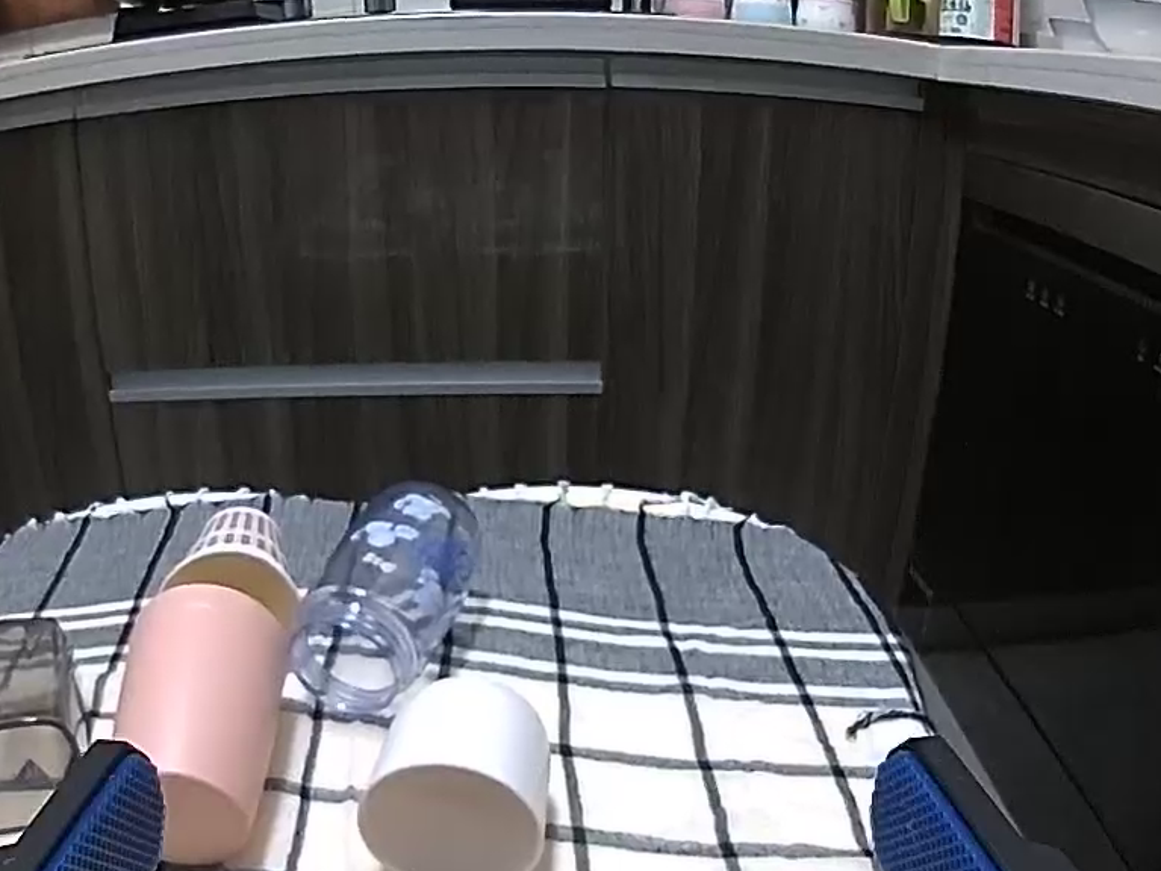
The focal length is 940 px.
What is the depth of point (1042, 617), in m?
0.803
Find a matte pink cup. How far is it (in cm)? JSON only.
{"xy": [203, 662], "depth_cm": 36.1}
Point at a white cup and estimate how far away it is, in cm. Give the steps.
Pixel: (465, 764)
Edge pixels: (381, 752), (546, 816)
Span in the image = √((546 − 381)² + (816 − 752)²) = 177 px
True span ≈ 6.2 cm
Distance from the camera = focal length × true span / span in the image = 940 × 6.2 / 177 = 32.9 cm
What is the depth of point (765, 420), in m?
1.081
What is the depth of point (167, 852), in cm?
33.1
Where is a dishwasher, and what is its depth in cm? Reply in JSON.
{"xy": [1146, 374], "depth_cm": 62.2}
